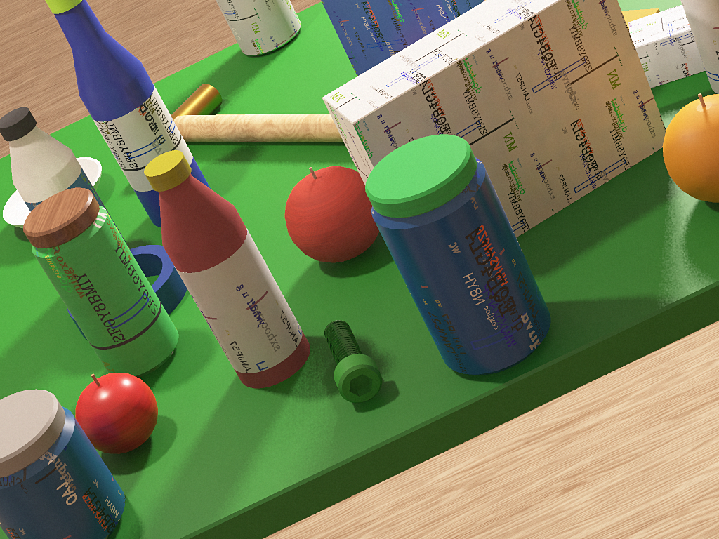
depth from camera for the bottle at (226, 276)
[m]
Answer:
1.23
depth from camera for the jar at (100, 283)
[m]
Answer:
1.31
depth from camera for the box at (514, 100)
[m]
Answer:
1.26
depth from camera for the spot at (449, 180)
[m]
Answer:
1.10
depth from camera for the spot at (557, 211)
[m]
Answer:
1.31
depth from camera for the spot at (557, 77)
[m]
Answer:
1.26
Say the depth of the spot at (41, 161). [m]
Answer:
1.44
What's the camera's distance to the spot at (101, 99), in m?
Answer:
1.47
